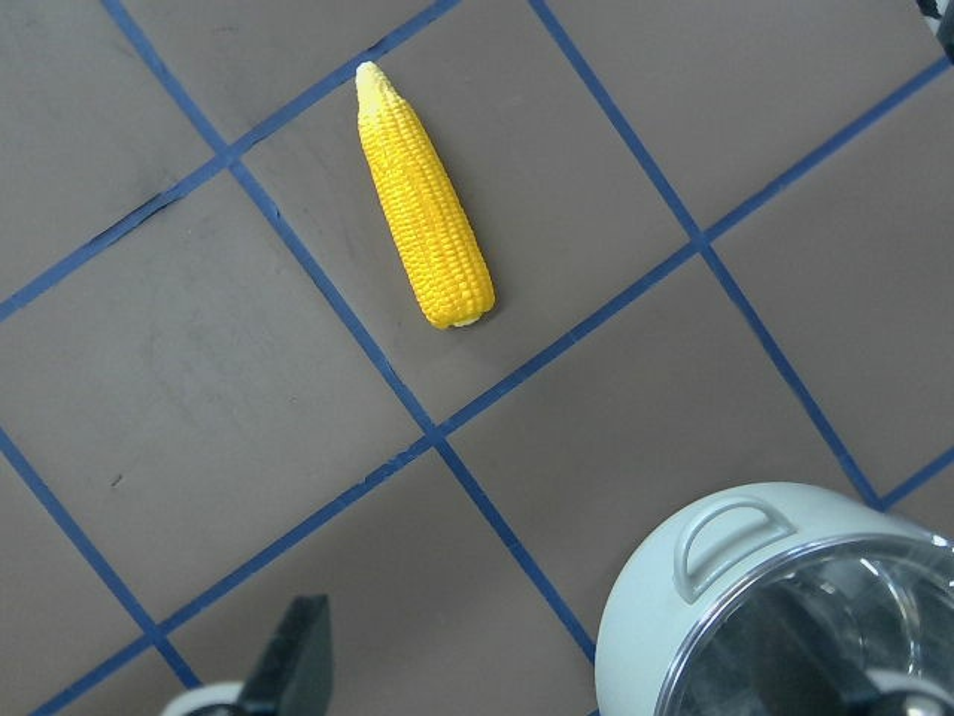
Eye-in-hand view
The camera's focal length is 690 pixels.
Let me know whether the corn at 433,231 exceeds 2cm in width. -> yes
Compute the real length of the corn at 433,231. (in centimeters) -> 18.3
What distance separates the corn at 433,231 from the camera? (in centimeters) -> 43.9
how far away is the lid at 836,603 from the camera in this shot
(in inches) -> 18.3
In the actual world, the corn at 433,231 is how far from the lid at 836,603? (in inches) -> 14.5
